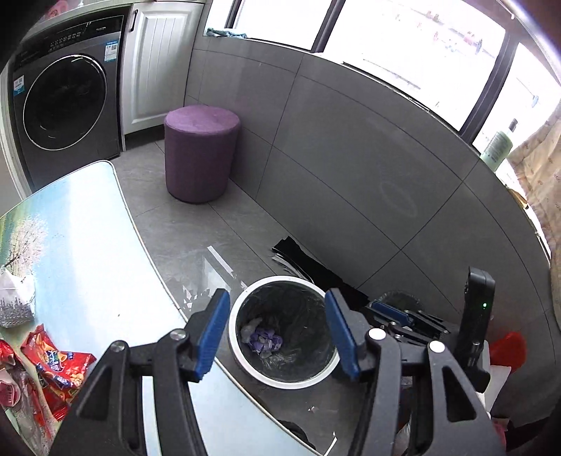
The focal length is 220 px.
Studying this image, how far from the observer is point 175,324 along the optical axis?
176 mm

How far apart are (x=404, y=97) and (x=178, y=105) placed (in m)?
1.229

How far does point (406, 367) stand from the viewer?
0.058 meters

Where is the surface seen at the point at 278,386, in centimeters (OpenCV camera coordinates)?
(0.2, 27.1, 32.1)

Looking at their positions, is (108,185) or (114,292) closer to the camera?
(114,292)

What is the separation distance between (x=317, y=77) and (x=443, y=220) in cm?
57.0

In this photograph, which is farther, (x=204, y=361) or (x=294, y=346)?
(x=294, y=346)

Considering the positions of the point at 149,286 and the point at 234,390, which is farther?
the point at 149,286

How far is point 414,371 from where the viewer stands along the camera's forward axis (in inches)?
2.24

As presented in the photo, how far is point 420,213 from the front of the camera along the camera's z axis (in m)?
0.522

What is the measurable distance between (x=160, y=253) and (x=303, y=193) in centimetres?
58.0

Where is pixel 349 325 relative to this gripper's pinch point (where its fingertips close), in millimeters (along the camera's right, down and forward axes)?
(30, 2, -50)

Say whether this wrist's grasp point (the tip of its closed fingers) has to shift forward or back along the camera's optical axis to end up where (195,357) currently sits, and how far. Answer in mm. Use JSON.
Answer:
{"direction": "back", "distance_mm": 62}

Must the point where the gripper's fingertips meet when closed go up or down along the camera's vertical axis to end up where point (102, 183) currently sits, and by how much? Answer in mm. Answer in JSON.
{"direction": "up", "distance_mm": 116}

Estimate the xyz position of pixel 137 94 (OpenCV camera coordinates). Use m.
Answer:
(-0.758, -0.768, 0.792)

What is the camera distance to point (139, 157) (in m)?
0.989

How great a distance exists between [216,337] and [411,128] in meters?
0.610

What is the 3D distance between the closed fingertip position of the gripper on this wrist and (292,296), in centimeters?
39.5

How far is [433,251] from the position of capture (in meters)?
0.535

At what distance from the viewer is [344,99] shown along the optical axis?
52.0 cm

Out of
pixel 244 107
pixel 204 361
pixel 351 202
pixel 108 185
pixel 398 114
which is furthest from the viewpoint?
pixel 244 107

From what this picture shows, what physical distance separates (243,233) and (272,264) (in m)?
0.177

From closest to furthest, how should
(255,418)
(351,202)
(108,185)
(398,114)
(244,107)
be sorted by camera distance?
(255,418) → (108,185) → (398,114) → (351,202) → (244,107)

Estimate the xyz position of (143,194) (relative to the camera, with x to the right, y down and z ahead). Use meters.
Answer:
(-0.621, -0.195, 0.842)

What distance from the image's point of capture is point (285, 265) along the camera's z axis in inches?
32.26

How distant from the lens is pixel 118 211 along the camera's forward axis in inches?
8.93

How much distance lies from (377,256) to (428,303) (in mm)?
270
